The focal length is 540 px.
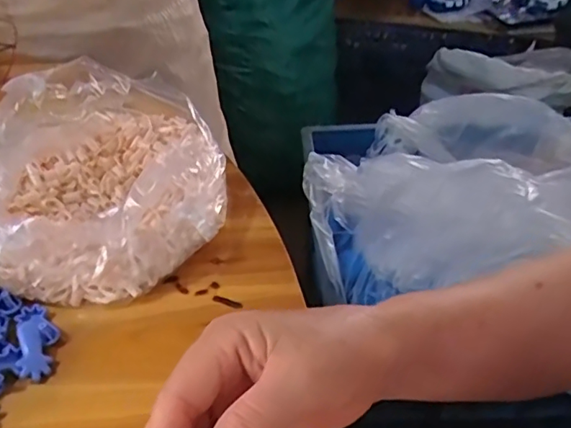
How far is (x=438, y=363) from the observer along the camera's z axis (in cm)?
26.6

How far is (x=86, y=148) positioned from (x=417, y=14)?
63.93 inches

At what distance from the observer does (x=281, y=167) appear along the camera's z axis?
5.342ft

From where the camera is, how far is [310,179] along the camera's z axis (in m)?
1.045

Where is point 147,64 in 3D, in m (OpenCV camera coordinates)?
(-0.205, -0.222, 0.814)

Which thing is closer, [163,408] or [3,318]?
[163,408]

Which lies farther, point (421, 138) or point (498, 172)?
point (421, 138)

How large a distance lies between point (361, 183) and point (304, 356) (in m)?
0.856

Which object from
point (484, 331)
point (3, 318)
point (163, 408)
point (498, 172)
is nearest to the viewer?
point (163, 408)

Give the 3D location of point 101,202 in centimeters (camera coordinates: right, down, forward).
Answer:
(-15.0, -0.9, 43.9)

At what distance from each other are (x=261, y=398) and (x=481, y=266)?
2.169 ft

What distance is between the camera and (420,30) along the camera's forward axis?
6.286 ft

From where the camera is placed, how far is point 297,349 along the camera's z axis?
0.213 meters

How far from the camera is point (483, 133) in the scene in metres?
1.175

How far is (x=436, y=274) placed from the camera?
82.7 centimetres

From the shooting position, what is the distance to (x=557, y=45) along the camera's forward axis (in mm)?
1643

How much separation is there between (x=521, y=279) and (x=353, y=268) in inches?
22.89

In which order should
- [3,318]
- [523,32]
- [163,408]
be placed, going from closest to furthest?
[163,408]
[3,318]
[523,32]

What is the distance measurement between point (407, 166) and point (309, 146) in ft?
0.863

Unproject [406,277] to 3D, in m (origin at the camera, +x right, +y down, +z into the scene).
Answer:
(0.190, 0.100, 0.845)

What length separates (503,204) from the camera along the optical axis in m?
0.736

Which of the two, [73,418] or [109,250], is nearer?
[73,418]

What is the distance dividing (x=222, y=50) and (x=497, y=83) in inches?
30.21
